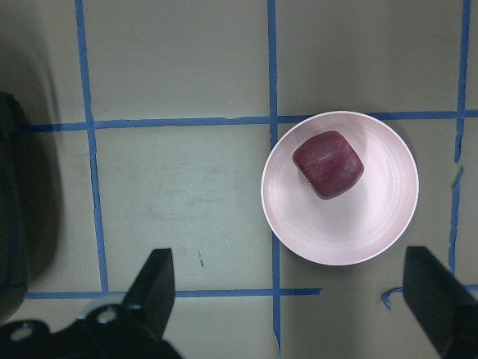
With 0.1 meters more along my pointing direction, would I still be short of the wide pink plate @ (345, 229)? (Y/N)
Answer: Y.
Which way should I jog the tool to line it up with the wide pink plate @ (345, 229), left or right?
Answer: right
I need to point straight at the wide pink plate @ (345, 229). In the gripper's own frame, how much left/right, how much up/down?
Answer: Right: 0.094 meters, down: 0.117 meters.
